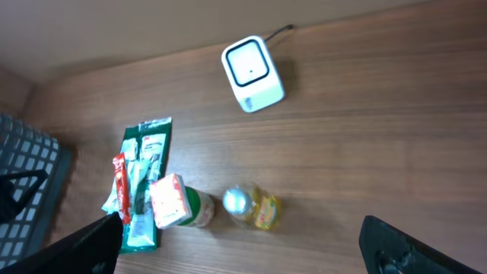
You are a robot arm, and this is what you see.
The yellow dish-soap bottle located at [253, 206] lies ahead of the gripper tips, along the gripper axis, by 172 millimetres.
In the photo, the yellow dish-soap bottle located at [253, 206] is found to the right of the gripper.
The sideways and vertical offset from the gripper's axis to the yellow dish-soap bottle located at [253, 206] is 14 millimetres right and 137 millimetres down.
